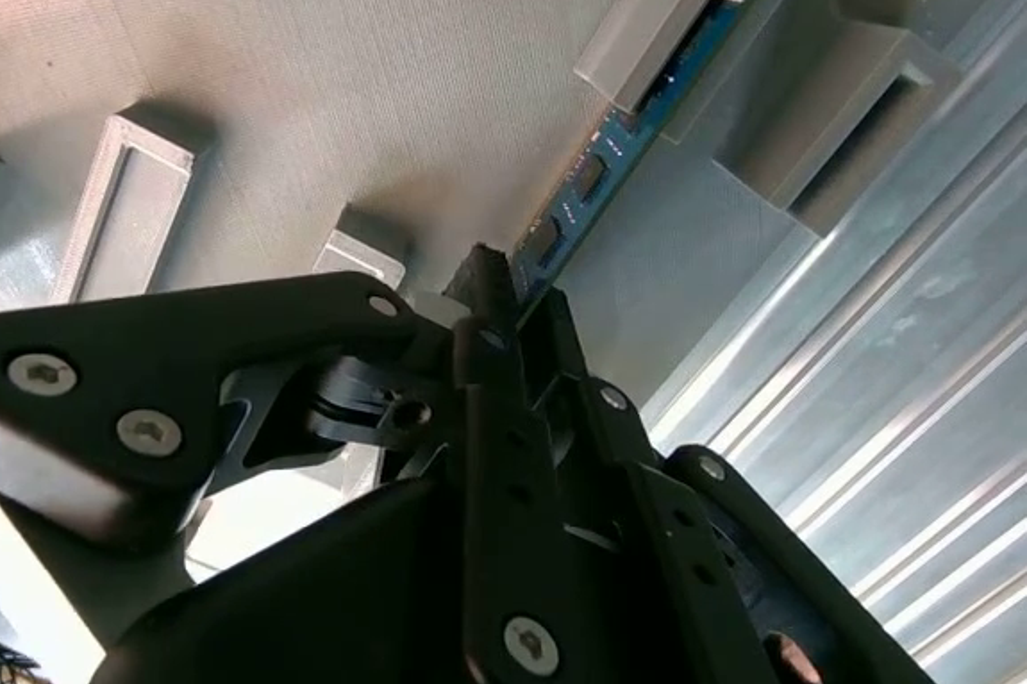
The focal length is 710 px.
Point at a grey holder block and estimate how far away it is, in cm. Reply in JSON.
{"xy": [881, 79], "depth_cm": 12.0}
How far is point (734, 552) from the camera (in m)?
0.108
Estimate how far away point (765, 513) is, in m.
0.114
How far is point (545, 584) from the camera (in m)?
0.074
